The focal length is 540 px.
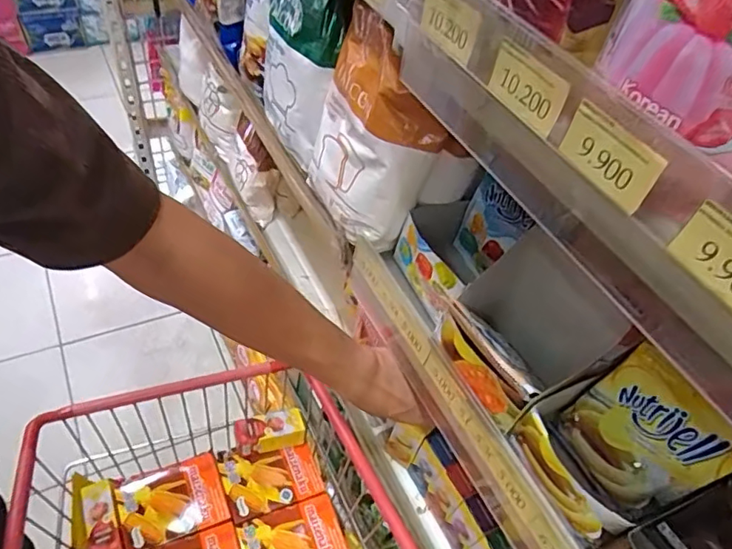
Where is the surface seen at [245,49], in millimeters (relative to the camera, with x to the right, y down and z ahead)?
(-155, -284, 700)

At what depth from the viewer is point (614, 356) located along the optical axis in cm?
44.1

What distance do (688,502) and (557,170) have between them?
27.4 cm

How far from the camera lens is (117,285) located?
1.61 meters

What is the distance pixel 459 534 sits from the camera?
560 millimetres

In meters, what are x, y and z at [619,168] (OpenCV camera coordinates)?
(0.113, -0.047, 0.255)

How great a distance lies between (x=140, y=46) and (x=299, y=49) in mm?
952

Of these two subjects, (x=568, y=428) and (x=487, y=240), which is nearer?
(x=568, y=428)

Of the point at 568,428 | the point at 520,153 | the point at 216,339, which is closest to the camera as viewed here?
the point at 520,153

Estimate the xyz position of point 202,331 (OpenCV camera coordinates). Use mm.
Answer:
(-492, 171, 1578)

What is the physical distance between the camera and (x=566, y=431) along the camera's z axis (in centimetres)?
45.3

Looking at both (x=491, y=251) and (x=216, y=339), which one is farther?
(x=216, y=339)

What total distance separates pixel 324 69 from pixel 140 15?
3.162ft

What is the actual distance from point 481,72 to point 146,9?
121.4cm

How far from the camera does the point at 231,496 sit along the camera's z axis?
66.6cm

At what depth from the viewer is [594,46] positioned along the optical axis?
0.28m

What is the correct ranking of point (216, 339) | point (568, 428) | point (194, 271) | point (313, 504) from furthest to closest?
point (216, 339) → point (313, 504) → point (568, 428) → point (194, 271)

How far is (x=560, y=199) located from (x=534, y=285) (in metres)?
0.18

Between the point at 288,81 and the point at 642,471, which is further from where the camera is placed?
the point at 288,81

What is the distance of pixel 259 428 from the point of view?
693mm

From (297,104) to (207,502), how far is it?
48.7cm

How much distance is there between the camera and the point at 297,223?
3.025ft

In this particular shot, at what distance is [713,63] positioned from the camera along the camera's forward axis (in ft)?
0.72
